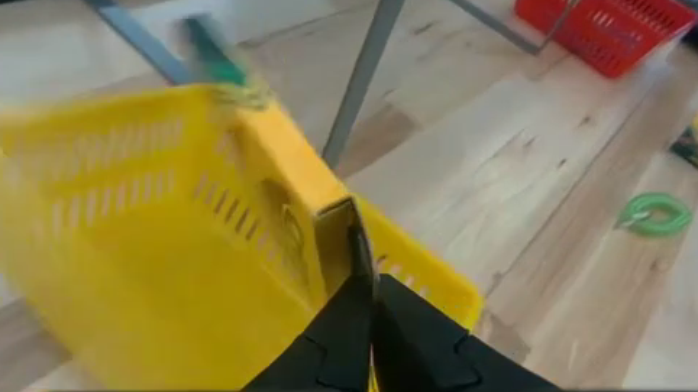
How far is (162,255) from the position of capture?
7.88 inches

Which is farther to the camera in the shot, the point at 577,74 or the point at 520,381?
the point at 577,74

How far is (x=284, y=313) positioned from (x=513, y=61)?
0.337 meters

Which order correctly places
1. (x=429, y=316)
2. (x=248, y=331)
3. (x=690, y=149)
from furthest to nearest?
(x=690, y=149) > (x=248, y=331) > (x=429, y=316)

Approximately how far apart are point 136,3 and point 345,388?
1.138 feet

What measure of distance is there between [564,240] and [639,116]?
211 millimetres

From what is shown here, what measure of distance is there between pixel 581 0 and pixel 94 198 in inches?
17.76

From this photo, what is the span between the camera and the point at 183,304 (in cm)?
19.0

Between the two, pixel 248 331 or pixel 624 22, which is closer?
pixel 248 331

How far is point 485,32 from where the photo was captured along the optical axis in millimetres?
453

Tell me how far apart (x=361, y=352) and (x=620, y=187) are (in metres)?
0.343

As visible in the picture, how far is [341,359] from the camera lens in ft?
0.213

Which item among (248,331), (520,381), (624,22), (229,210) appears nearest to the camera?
(520,381)

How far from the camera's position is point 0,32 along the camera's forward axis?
0.888ft

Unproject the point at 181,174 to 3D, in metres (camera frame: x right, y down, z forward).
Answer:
(-0.077, -0.010, 0.212)

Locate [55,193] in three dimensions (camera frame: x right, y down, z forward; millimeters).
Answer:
(-114, -1, 176)

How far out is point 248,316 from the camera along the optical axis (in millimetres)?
194

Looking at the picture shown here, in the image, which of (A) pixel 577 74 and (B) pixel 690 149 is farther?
(A) pixel 577 74

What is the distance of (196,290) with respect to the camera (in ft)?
0.639

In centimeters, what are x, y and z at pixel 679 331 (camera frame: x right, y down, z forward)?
(18.9, 7.8, 26.9)

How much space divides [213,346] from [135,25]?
0.234m

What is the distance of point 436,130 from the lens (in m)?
0.329

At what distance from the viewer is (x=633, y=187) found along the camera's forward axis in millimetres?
353
